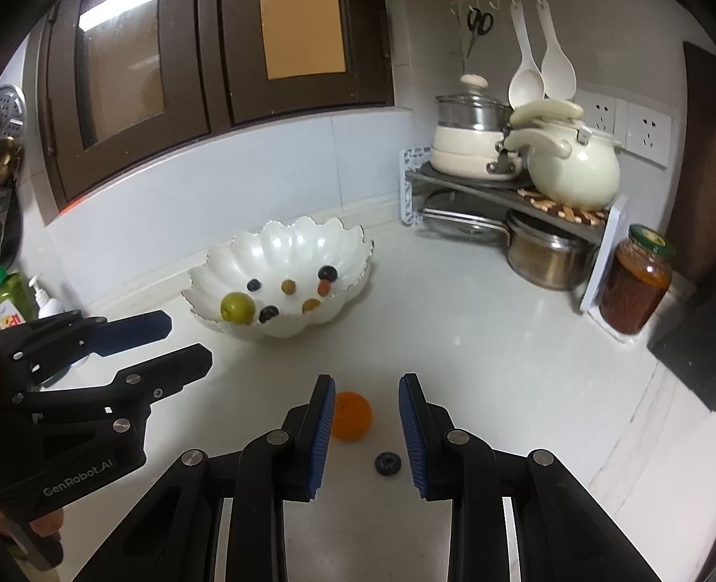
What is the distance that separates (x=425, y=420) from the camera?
8.5 cm

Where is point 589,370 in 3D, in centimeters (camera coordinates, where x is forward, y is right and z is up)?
(26.0, 28.0, -9.3)

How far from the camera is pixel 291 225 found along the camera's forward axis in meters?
0.547

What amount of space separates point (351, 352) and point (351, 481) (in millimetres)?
155

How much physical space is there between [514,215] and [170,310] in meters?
0.607

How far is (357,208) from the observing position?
1.923 ft

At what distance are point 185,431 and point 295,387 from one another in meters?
0.141

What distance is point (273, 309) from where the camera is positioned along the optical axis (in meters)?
0.371

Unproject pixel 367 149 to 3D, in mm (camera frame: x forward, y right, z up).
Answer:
(536, 18, 286)

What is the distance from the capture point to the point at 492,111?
365 millimetres

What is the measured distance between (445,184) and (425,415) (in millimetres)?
443

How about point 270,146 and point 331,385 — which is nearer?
point 331,385

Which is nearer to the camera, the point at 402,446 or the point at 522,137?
the point at 402,446

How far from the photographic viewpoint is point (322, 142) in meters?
0.489

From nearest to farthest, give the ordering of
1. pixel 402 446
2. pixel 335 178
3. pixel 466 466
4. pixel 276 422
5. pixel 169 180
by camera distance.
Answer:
pixel 466 466 < pixel 402 446 < pixel 276 422 < pixel 169 180 < pixel 335 178

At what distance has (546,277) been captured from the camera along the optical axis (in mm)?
380

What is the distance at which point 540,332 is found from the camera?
1.063ft

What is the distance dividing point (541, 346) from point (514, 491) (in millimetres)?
308

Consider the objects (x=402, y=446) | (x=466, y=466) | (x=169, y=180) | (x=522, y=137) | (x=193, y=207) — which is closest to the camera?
(x=466, y=466)

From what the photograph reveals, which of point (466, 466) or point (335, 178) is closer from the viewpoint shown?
point (466, 466)

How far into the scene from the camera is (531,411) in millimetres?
238

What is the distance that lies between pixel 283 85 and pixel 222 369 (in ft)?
1.684

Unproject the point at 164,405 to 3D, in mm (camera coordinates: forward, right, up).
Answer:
(281, -242, -138)
